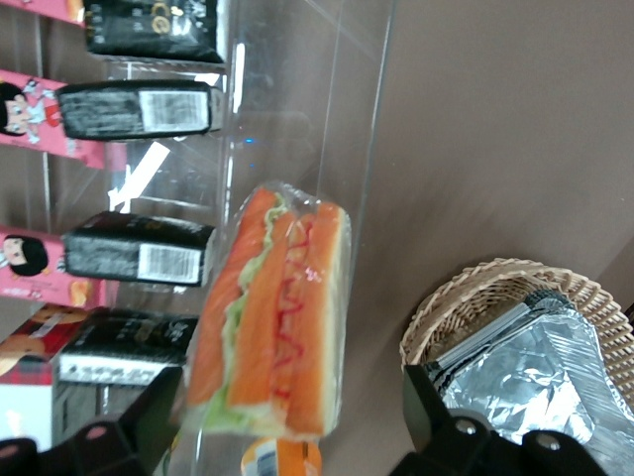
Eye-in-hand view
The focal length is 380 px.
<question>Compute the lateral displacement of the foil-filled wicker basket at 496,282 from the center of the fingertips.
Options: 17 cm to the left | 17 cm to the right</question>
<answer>17 cm to the right</answer>
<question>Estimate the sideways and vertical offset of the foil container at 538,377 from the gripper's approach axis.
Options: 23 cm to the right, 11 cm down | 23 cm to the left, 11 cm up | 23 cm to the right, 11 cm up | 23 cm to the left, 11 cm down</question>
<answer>23 cm to the right, 11 cm down</answer>
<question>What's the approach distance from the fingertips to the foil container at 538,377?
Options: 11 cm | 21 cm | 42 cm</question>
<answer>21 cm</answer>
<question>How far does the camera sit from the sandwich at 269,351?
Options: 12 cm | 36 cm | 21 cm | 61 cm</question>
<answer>12 cm</answer>
